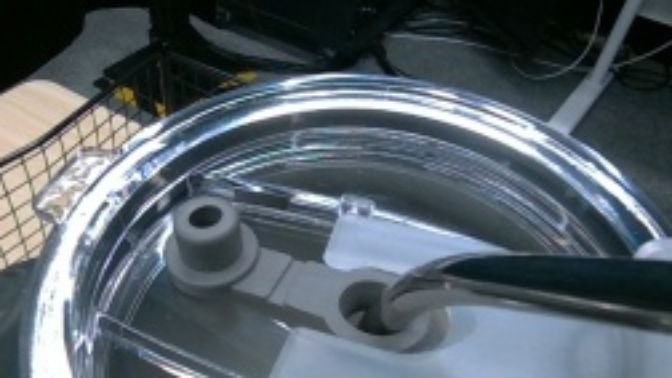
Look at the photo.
**I need to know if the surface at (260, 14) is closer than 3 m to the camera. Answer yes or no.**
yes

**How far does the surface at (94, 17) lie from the point of view of this shot? [meters] A rough figure will do.**
1.7

**Report the depth value at the surface at (321, 35). [meters] A rough figure will do.**
1.7

**I'm trying to figure out if the surface at (548, 9) or the surface at (14, 91) is closer to the camera. Which?**
surface at (14, 91)

**Depth to the surface at (620, 158), please. [meters] A rough figure will do.**
1.6

**depth from camera for the surface at (513, 67)
[meters] A rough figure will do.**
1.9

